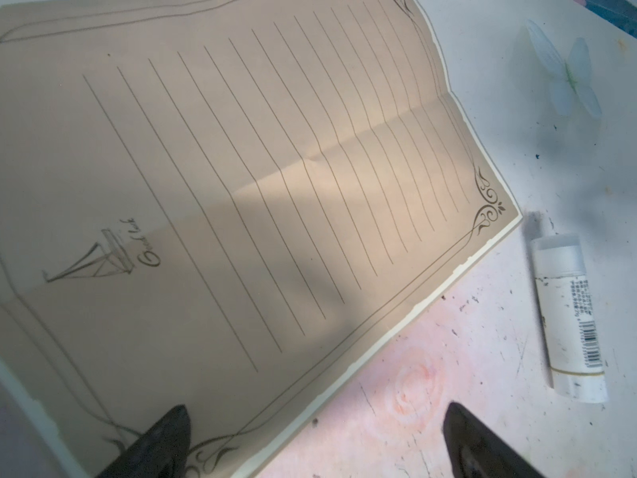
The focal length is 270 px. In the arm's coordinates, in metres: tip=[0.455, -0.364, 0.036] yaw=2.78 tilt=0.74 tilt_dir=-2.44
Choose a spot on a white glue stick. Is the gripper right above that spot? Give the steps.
White glue stick: at (557, 253)
Going straight down, the gripper lands at: (290, 397)
Offset right in the image: about 0.171 m
Offset up in the image: about 0.068 m
Image right, in the arm's axes = (cos(yaw), sin(yaw)) = (cos(2.78), sin(2.78)) = (-0.935, 0.354)
Image up, in the arm's axes = (-sin(yaw), cos(yaw)) = (-0.354, -0.935)
Move = offset right * image right + offset up * image up = 0.171 * (-0.935, 0.354) + 0.068 * (-0.354, -0.935) = (-0.184, -0.003) m
Target = tip + move = (0.455, -0.364) + (-0.184, -0.003) = (0.271, -0.367) m
Length of the move = sqrt((-0.184)^2 + (-0.003)^2) = 0.184 m
Lined up (within 0.02 m)? 0.184 >= 0.02, so no
